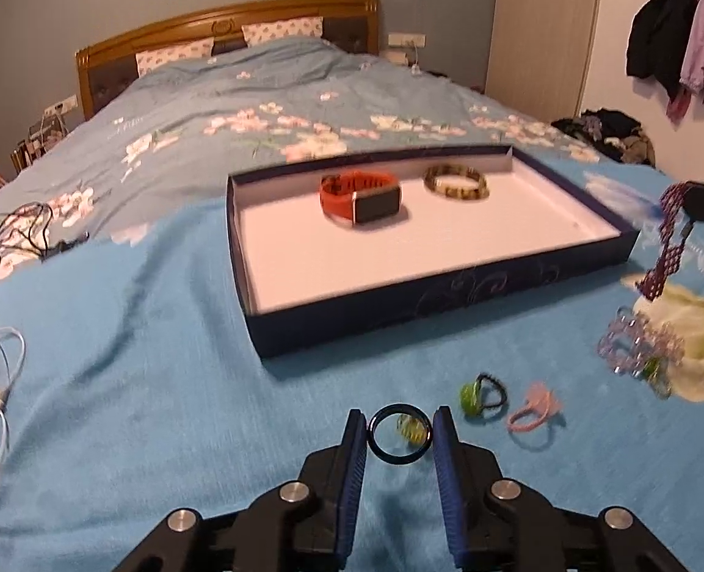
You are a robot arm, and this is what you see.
Tell me the distance between the camera and pixel x=329, y=540. 2.6 in.
Tell me the distance between the camera and pixel x=370, y=94. 43.2 in.
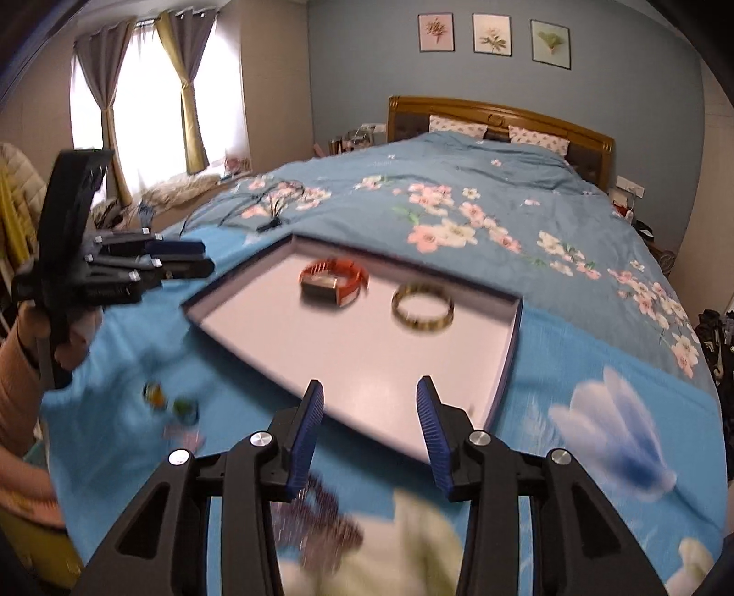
Tell me the distance between the camera and pixel x=407, y=396. 8.1 in.
Tell me the distance between the camera and pixel x=309, y=486. 6.1 in.
